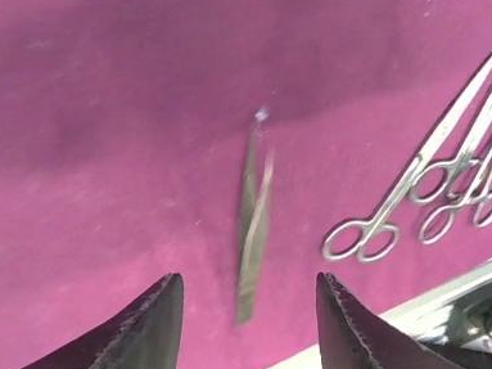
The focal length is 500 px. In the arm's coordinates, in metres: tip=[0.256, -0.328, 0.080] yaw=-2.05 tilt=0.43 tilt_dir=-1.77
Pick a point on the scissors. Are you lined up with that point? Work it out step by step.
Scissors: at (368, 229)
Going straight down, the gripper lands at: (188, 158)
Offset right in the image ≈ 0.094 m
Offset up in the image ≈ -0.079 m
Image right, in the arm's axes = (cos(yaw), sin(yaw)) = (cos(-2.05), sin(-2.05)) = (-0.461, -0.887)
Image up, in the arm's axes = (-sin(yaw), cos(yaw)) = (0.887, -0.461)
Move = offset right × image right + offset up × image up = 0.094 × (-0.461, -0.887) + (-0.079) × (0.887, -0.461) = (-0.113, -0.047) m
Goal = tip + move = (0.256, -0.328) + (-0.113, -0.047) = (0.143, -0.375) m
Distance to move = √((-0.113)² + (-0.047)²) = 0.122 m
Lined up (within 0.02 m)? 0.122 ≥ 0.02, so no
